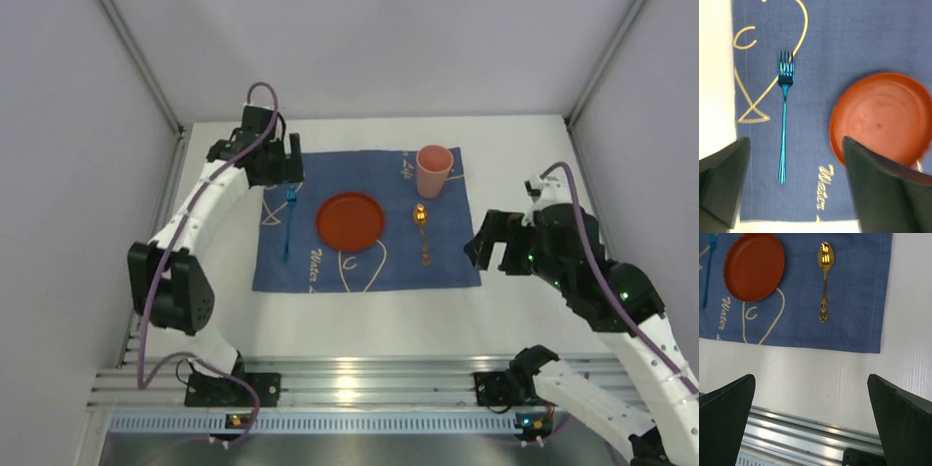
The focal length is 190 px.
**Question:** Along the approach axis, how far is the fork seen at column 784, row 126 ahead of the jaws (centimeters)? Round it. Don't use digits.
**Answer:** ten centimetres

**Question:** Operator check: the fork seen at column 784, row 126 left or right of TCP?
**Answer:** left

